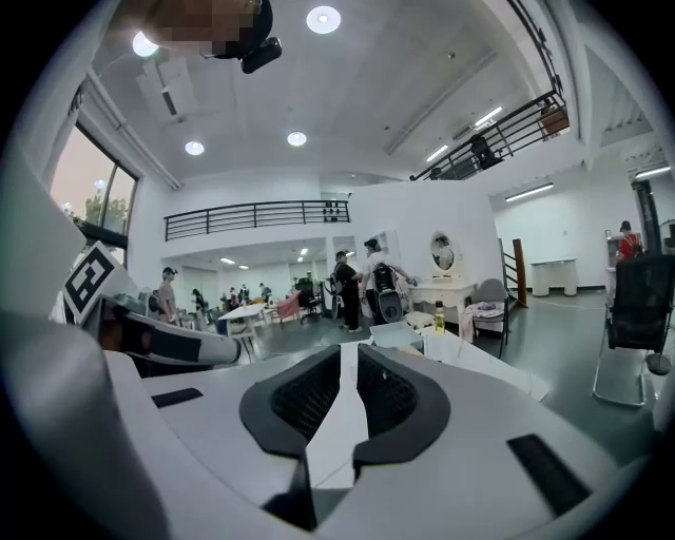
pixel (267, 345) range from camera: 2.75 meters
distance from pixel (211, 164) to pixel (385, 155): 6.88 meters
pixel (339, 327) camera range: 3.33 meters
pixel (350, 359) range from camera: 0.67 meters
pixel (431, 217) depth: 2.35 meters
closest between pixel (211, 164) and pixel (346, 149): pixel (211, 164)
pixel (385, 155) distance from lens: 6.16 meters
